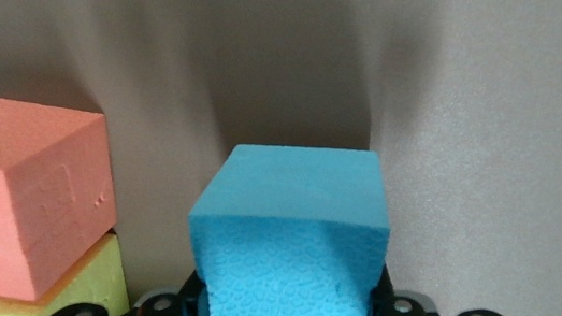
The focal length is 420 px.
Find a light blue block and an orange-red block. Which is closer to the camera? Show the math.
Light blue block: pixel (288, 225), depth ≈ 11.8 cm
Orange-red block: pixel (44, 201), depth ≈ 16.7 cm
Comparison: 11.8 < 16.7
Closer: light blue block
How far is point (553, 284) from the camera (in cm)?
20.1
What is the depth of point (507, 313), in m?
0.211
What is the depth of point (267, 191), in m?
0.132
